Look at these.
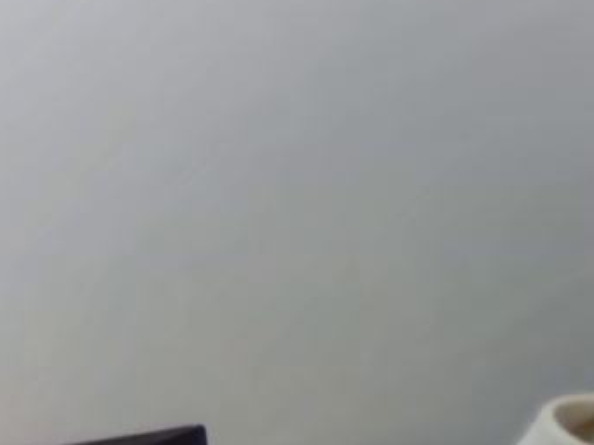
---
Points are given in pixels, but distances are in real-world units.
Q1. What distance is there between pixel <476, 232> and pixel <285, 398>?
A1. 150 millimetres

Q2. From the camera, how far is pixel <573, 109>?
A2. 336 millimetres

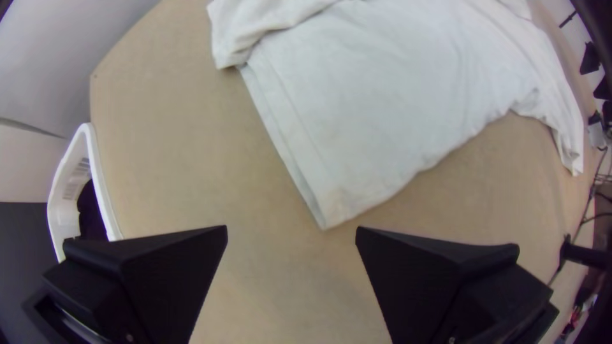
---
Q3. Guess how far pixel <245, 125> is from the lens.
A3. 206 millimetres

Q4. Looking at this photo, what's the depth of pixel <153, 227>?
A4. 220 millimetres

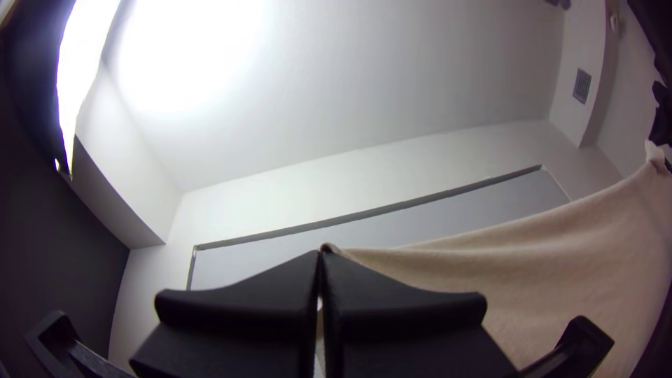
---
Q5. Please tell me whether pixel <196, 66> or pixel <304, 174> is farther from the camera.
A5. pixel <304, 174>

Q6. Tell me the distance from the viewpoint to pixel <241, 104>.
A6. 994 millimetres

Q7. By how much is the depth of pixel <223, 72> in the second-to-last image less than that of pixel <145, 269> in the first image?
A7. 129 millimetres

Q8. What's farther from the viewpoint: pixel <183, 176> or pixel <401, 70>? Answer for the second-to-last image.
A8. pixel <183, 176>

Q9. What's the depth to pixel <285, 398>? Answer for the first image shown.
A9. 349 millimetres

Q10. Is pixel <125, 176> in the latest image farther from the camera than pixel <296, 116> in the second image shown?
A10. yes

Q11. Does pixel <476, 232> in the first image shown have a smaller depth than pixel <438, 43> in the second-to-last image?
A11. no

